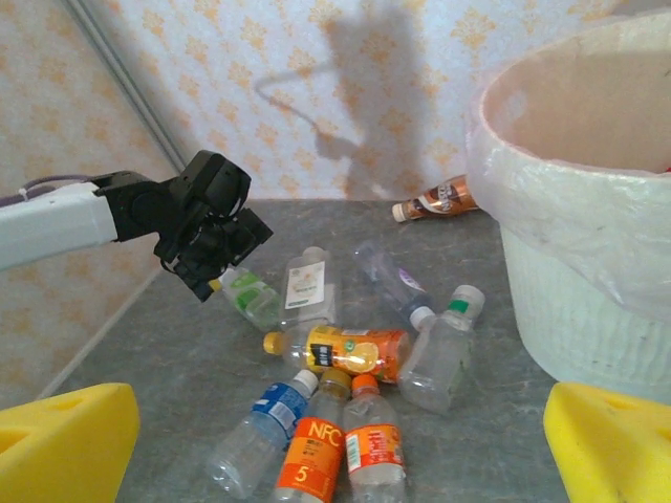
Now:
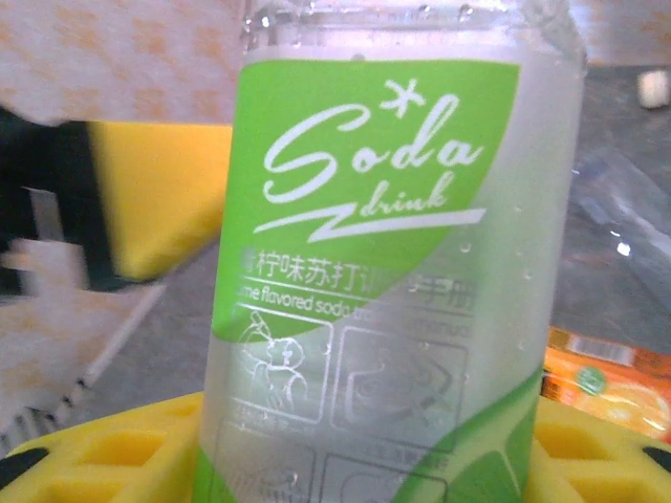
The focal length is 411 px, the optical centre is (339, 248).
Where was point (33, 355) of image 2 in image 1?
out of view
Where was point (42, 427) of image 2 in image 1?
out of view
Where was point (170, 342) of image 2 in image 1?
hidden
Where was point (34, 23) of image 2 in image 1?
[8, 164]
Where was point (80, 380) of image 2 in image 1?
out of view
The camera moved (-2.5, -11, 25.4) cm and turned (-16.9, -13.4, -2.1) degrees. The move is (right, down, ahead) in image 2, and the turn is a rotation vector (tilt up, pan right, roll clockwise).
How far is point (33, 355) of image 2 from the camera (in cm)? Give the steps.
In image 1: out of view, so can't triangulate
Depth ≈ 59.4 cm
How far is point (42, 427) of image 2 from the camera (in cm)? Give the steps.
In image 1: out of view, so can't triangulate
Depth ≈ 58.5 cm
